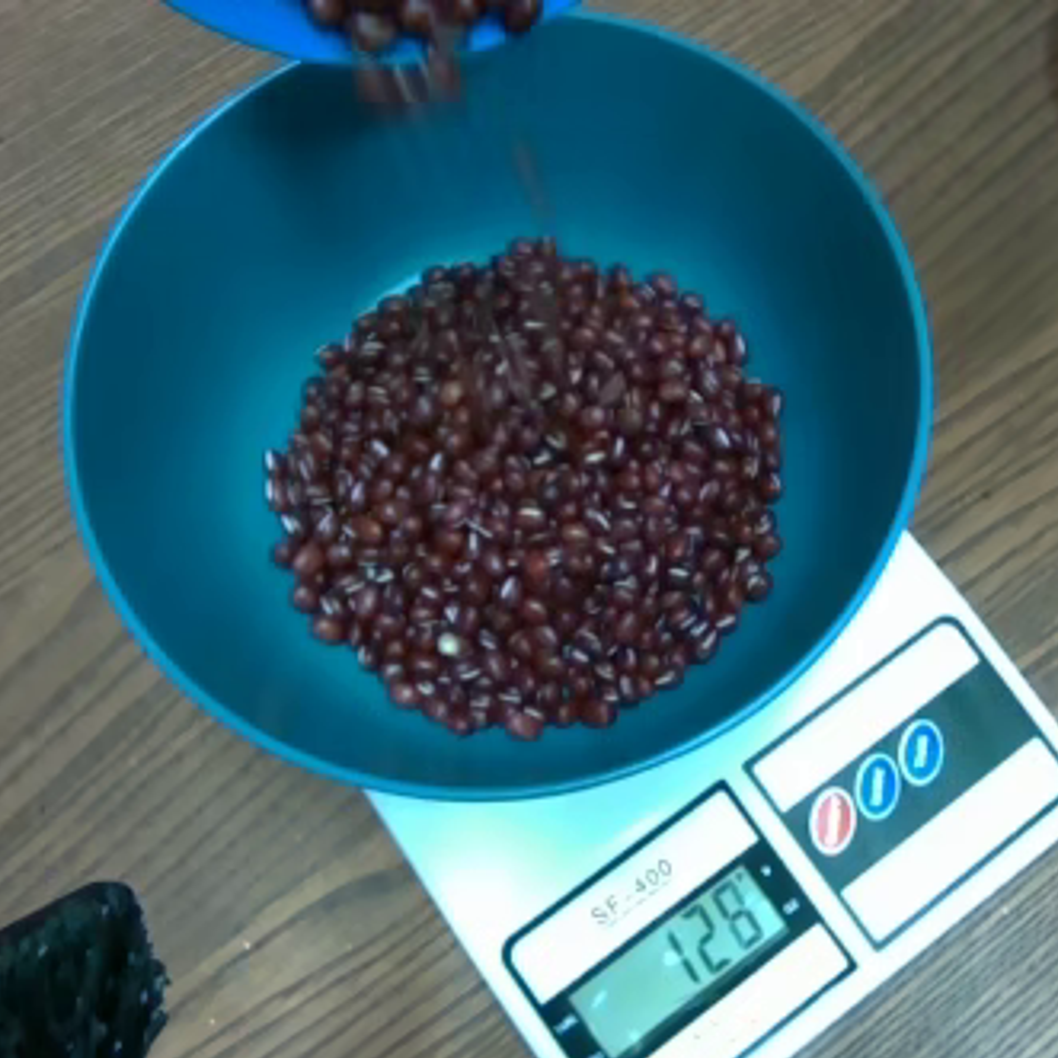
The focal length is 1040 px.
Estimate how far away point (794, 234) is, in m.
0.237
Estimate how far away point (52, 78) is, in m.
0.345
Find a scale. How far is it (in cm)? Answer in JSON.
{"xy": [682, 906], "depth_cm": 25.3}
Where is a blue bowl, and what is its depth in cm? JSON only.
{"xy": [314, 196], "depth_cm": 24.2}
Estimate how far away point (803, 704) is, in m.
0.265
